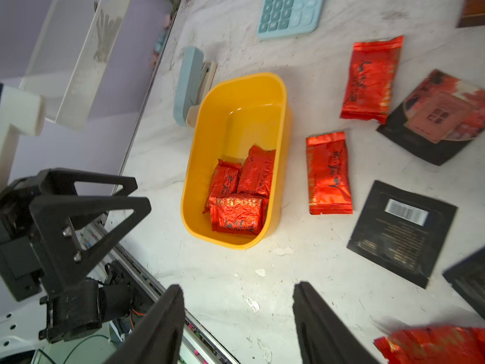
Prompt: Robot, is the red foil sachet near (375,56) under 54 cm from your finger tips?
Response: yep

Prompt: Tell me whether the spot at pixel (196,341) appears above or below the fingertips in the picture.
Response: below

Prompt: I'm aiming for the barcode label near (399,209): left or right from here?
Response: right

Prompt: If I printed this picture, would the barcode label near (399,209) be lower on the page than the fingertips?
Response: nope

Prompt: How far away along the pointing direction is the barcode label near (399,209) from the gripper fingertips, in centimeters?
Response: 14 cm

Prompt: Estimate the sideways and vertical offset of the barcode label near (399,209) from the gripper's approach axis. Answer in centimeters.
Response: right: 19 cm, down: 5 cm

